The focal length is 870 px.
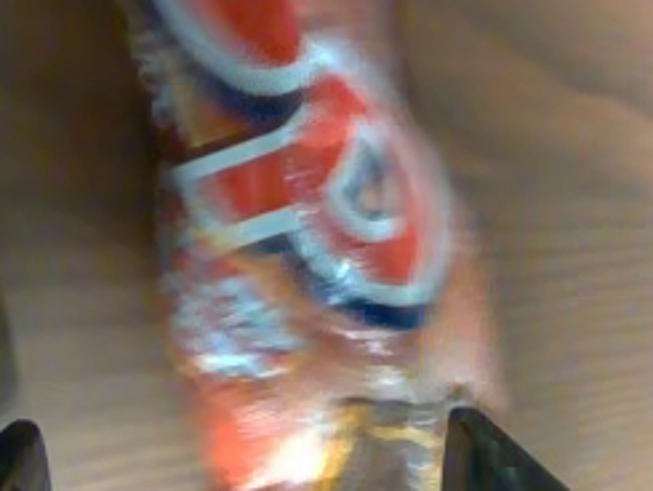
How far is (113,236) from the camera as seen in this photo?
0.11m

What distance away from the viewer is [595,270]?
211mm

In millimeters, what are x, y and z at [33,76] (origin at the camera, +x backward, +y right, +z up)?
(-96, -34, 20)

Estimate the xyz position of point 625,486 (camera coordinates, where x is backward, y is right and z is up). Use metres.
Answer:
(-0.254, 0.081, -0.066)

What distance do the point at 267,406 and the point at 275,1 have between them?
0.169 feet

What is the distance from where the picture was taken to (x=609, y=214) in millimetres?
211

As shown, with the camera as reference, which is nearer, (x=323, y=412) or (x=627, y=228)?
(x=323, y=412)

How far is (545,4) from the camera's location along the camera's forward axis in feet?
0.56

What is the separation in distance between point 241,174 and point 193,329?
0.072 ft

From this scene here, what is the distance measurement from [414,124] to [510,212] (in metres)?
0.04

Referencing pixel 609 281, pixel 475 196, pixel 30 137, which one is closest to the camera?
pixel 30 137

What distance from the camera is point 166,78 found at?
3.84 inches

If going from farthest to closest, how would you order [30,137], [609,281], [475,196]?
[609,281] → [475,196] → [30,137]

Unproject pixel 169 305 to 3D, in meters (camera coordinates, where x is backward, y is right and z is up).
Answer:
(-0.120, -0.022, -0.008)

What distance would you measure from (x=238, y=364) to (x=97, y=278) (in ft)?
0.07

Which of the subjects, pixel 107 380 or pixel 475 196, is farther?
pixel 475 196

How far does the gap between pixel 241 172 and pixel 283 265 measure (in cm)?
1.3

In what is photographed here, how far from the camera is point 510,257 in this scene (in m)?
0.18

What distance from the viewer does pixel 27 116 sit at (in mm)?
97

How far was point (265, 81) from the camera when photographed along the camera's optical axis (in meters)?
0.10

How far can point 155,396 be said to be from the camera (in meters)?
0.12

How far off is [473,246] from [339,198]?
71 mm

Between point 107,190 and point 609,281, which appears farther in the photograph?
point 609,281
